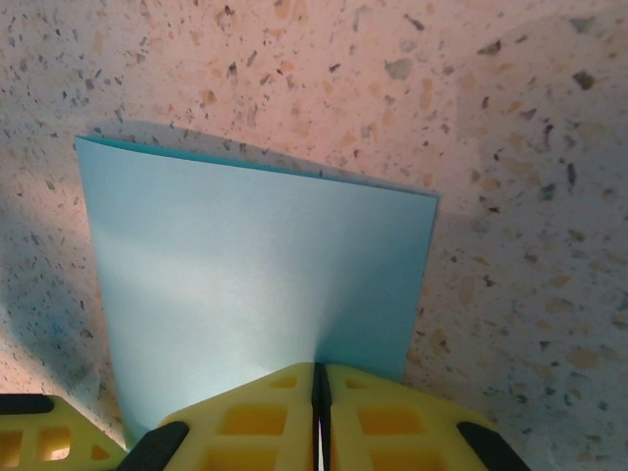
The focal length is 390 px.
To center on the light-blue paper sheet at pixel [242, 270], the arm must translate left.
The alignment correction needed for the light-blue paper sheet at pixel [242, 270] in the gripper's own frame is 19 mm to the left and 24 mm up.
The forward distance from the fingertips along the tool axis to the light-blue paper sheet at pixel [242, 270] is 13 mm.
